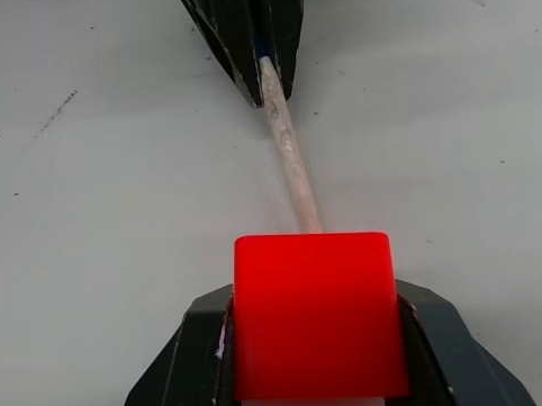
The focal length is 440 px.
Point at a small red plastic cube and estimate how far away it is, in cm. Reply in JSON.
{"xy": [316, 314], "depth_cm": 7.6}
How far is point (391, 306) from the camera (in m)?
0.077
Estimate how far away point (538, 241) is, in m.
0.107
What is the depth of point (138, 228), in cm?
11.0
